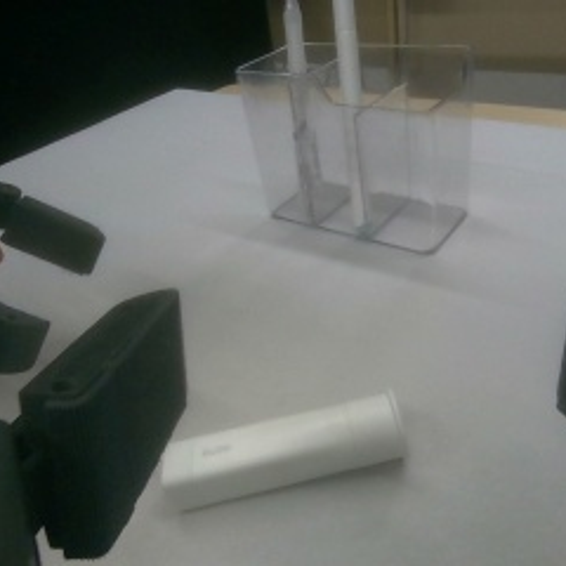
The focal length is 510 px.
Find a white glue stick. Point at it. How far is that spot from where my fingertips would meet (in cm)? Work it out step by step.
Where the fingertips would meet: at (365, 313), depth ≈ 11.2 cm
White glue stick: at (260, 456), depth ≈ 18.1 cm
Ahead = object depth − fingertip depth = 18.1 − 11.2 = 6.9 cm
Right of the fingertips ≈ -3.2 cm
Down from the fingertips ≈ 5.5 cm
Straight-line distance = √(ahead² + right² + down²) = √(6.9² + (-3.2)² + 5.5²) = 9.4 cm
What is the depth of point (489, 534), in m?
0.171
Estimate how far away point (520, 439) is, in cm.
19.7
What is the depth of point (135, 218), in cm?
39.3
